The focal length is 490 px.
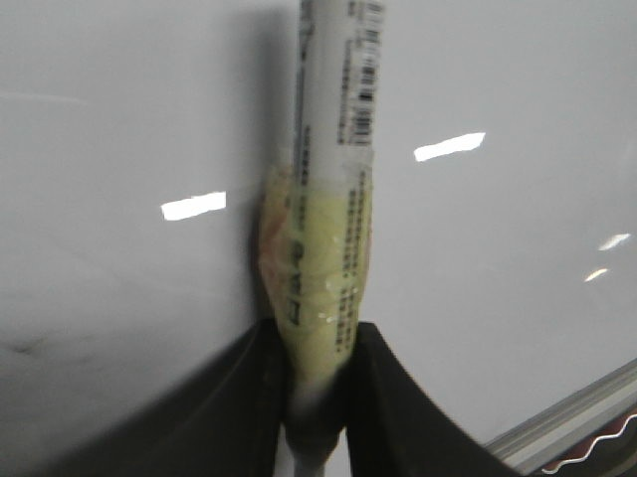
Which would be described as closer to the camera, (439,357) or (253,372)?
(253,372)

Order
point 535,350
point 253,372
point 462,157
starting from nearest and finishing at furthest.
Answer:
point 253,372 → point 462,157 → point 535,350

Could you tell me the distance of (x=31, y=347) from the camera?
100 mm

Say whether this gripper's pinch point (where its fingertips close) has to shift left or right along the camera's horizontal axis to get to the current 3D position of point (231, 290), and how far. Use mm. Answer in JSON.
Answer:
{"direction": "left", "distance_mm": 20}

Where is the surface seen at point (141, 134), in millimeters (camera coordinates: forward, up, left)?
(103, 18, 37)

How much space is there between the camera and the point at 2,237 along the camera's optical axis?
9.4 cm

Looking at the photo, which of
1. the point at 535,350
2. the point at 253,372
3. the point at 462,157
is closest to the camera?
the point at 253,372

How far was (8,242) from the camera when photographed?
94 mm

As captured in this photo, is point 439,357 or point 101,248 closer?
point 101,248

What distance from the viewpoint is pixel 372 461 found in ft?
0.252

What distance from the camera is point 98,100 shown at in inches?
3.86

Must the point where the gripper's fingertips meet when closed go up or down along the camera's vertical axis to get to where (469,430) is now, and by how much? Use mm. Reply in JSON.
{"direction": "down", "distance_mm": 39}

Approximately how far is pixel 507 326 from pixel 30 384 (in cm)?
14.0

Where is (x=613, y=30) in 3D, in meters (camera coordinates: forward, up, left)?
(0.167, 0.064, -0.099)

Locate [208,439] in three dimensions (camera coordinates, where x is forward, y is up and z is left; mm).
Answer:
(68, -30, 15)

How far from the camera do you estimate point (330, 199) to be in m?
0.095

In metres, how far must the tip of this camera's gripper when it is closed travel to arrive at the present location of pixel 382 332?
0.033

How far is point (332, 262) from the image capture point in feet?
0.324

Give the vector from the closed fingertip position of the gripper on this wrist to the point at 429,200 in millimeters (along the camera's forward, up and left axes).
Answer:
(26, 38, -32)

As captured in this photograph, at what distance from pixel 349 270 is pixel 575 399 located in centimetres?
14.5

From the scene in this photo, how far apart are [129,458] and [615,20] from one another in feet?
0.638

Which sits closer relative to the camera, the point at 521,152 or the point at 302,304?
the point at 302,304

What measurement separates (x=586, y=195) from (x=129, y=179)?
0.502ft

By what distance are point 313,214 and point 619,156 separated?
5.55 inches

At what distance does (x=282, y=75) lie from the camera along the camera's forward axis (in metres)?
0.113

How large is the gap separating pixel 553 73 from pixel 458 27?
0.138 ft

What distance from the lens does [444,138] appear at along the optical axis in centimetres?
14.1
